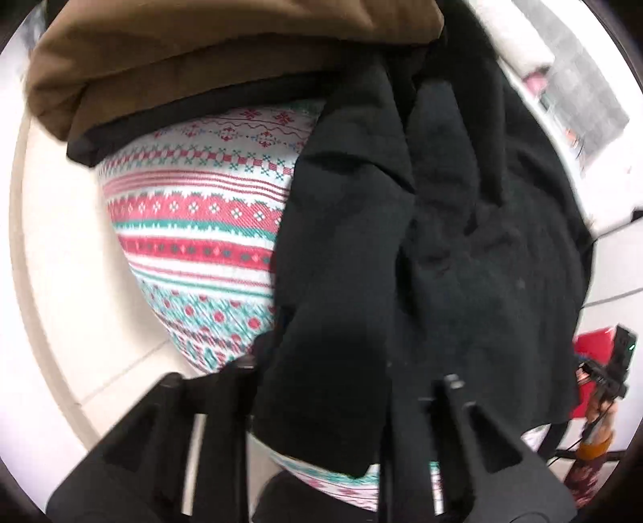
(1) Give the depth of pixel (313,139) relative to the camera. Give it in cm.
Solution: 15 centimetres
(2) Give the depth of pixel (384,173) relative to the camera. Give it in cm.
Solution: 14 centimetres
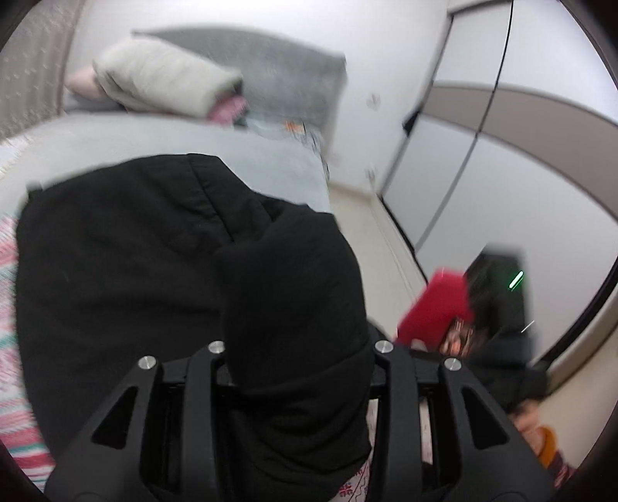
(3) Give the depth of pixel (317,86) relative to the camera. Give it in cm.
Solution: 122 centimetres
(4) Give the depth of pixel (117,307) relative to the camera. Give it in cm.
Solution: 18 centimetres
